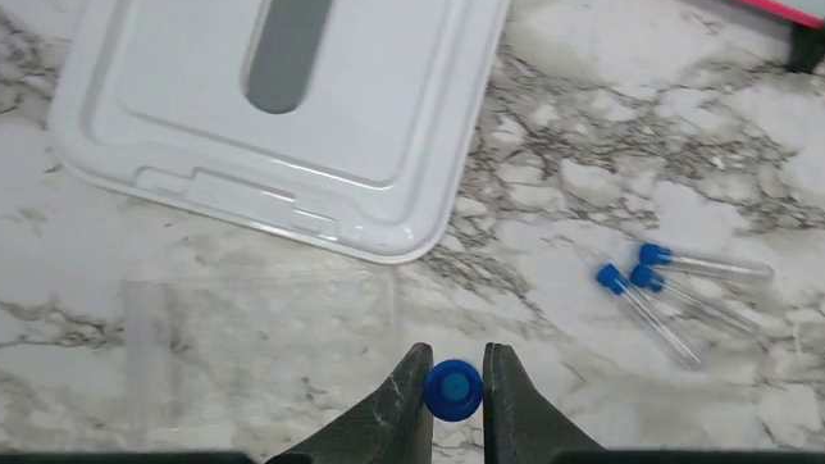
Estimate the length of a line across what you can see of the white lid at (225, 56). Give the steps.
True size ~ 21.1 cm
Edge pixels: (83, 17), (473, 124)
Apparent size = sqrt((473 - 83)**2 + (124 - 17)**2) = 404 px
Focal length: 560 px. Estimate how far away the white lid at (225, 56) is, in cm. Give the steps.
Distance from the camera = focal length * true size / apparent size = 560 * 21.1 / 404 = 29.2 cm
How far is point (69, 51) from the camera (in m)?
0.287
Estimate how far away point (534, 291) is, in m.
0.325
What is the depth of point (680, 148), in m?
0.339
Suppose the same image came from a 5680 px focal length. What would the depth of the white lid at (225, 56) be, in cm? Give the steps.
Distance from the camera = focal length * true size / apparent size = 5680 * 21.1 / 404 = 296.7 cm
